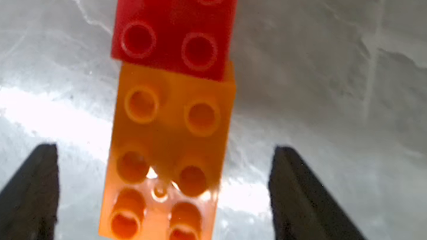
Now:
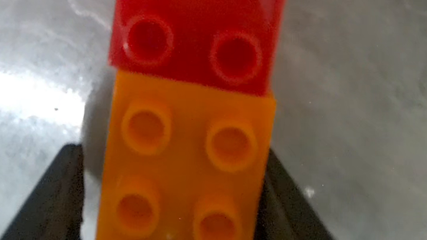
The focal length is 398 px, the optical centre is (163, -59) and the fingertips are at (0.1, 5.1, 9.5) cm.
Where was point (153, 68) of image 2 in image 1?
[142, 60]
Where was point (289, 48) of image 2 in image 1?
[248, 50]
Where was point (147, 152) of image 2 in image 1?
[141, 121]
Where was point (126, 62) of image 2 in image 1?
[123, 56]
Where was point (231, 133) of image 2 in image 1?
[202, 108]
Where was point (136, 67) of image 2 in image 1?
[130, 59]
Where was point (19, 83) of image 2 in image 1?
[44, 76]
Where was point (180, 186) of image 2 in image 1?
[166, 147]
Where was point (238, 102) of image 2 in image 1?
[205, 85]
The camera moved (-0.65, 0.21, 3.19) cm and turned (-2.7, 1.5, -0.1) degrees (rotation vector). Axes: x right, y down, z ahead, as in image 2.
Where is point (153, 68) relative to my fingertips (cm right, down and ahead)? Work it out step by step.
Match in image 1: (142, 60)
Lens distortion: small, but non-square pixels can throw off triangulation
Depth by eye ≈ 7.6 cm
Right of the camera = (x - centre x) × depth / focal length = (153 - 163) × 7.6 / 398 = -0.2 cm
Down from the camera = (y - centre y) × depth / focal length = (68 - (-59)) × 7.6 / 398 = 2.4 cm
From the fingertips = (right, down, depth) - fingertips = (-0.2, 2.4, 7.6) - (0.1, 5.1, 9.5) = (-0.3, -2.7, -1.9) cm
Between the fingers? no
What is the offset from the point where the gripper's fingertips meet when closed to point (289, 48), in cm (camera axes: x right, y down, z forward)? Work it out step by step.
Match in image 1: (248, 50)
Lens distortion: small
With the camera's turn undone = (248, 50) rotated by (2.7, -1.5, 0.1) degrees = (236, 30)
Shift in x = 236 - 289 = -53 px
Pixels from centre = 236 - 163 = 73 px
Depth = (focal length × move right - pixels from centre × move ahead) / shift = (398 × (-0.65) - 73 × 3.19) / (-53) = (-258.7 - 232.87) / (-53) = -491.57 / (-53) = 9.3 cm
Right of the camera ≈ 2.9 cm
Down from the camera ≈ 2.3 cm
From the fingertips = (right, down, depth) - fingertips = (2.9, 2.3, 9.3) - (0.1, 5.1, 9.5) = (2.8, -2.8, -0.2) cm
Between the fingers? no
